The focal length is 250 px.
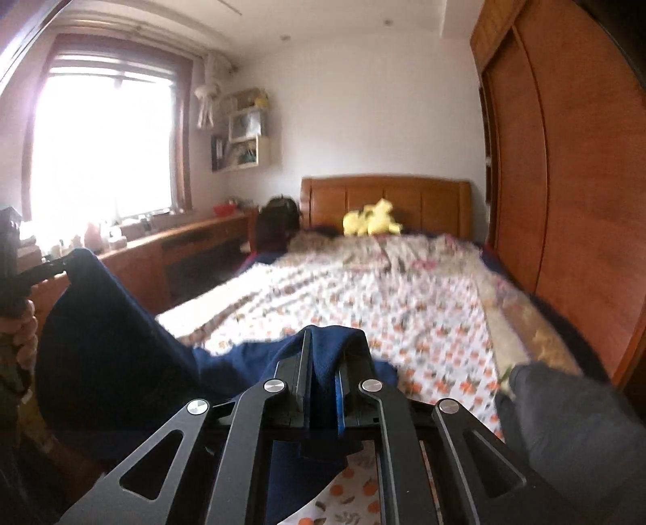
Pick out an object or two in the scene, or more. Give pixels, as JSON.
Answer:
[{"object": "dark grey cloth", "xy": [565, 416]}]

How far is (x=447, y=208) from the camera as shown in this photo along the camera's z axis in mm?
1782

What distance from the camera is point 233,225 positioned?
196.4cm

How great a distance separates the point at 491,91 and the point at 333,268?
5.485 feet

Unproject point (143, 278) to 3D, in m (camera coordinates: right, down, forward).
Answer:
(-1.058, 0.021, 1.170)

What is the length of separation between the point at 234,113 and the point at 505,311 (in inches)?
101.02

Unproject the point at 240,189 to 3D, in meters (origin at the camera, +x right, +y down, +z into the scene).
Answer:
(-0.889, -0.891, 2.398)

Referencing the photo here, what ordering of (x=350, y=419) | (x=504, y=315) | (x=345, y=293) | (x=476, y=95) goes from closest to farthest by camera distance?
(x=350, y=419) → (x=504, y=315) → (x=345, y=293) → (x=476, y=95)

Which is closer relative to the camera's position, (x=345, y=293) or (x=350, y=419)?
(x=350, y=419)

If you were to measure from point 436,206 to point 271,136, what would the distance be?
5.414 ft

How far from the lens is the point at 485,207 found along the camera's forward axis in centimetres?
175.3

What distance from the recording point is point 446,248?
1526mm

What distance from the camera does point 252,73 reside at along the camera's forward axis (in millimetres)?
1908

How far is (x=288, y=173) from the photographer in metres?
2.202

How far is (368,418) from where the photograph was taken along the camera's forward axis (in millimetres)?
69

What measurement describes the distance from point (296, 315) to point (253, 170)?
1.969 m

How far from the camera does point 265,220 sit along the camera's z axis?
158.7 centimetres
